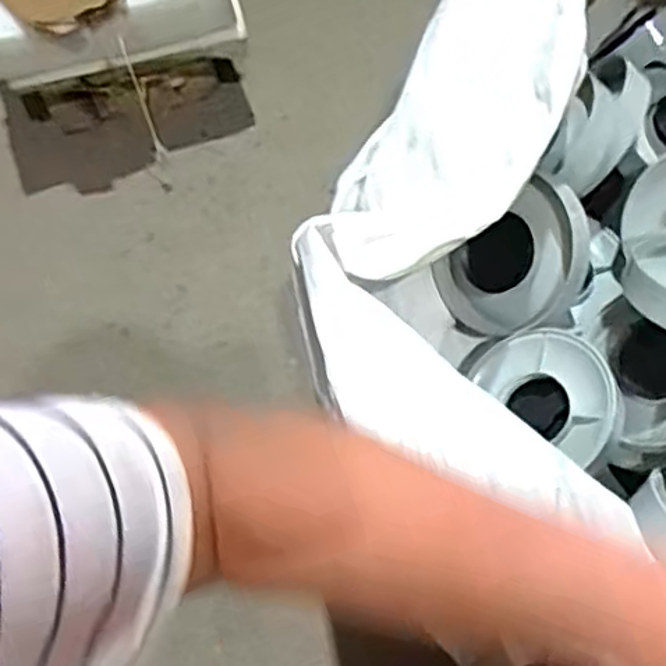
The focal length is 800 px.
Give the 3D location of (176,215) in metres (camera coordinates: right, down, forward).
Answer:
(-0.221, -0.163, 1.272)

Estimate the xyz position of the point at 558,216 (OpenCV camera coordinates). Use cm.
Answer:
(21.0, -10.3, 73.3)

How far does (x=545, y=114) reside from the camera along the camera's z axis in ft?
2.182

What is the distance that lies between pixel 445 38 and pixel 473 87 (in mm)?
48

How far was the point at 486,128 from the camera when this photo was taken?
2.248 ft

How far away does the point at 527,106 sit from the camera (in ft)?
2.206

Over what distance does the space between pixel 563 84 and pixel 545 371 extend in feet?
0.799

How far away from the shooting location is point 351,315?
0.564 m

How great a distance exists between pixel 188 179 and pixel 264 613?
695 mm

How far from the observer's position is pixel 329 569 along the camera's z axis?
265mm

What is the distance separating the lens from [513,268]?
77.1cm

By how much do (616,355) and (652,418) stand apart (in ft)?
0.228

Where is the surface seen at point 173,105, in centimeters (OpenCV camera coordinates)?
(-23.7, -34.4, 138.0)

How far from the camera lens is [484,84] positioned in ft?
2.261

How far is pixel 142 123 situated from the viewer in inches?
54.38

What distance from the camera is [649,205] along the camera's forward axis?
765 mm
